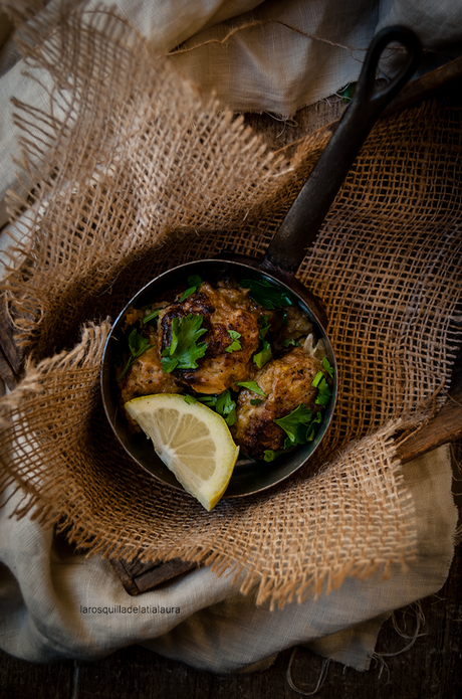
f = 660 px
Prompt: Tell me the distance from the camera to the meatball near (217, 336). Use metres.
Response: 0.322 m

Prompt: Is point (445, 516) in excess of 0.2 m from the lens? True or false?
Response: true

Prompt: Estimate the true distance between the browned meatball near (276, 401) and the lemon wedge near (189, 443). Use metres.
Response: 0.048 m

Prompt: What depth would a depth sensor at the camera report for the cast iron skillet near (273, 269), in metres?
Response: 0.320 m

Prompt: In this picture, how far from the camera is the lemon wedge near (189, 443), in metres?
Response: 0.321 m

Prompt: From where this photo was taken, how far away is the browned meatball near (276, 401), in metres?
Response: 0.326 m

